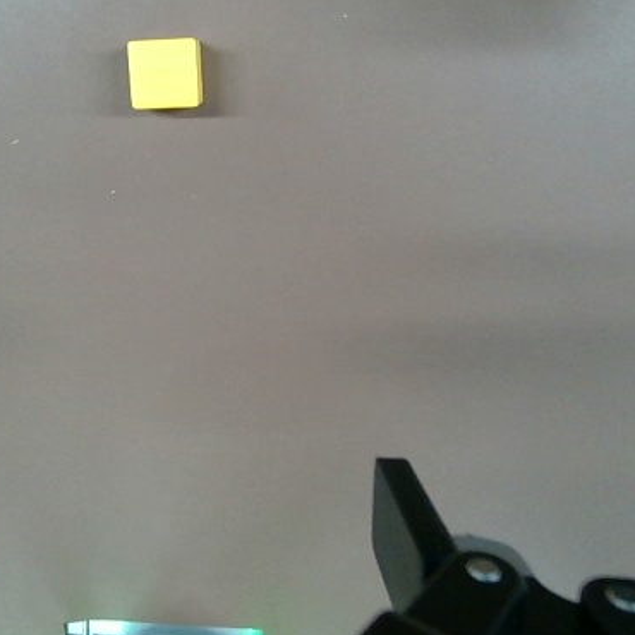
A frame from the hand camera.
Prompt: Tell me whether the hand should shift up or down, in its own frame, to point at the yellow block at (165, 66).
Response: Up.

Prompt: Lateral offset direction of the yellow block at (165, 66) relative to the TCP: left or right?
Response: Left.

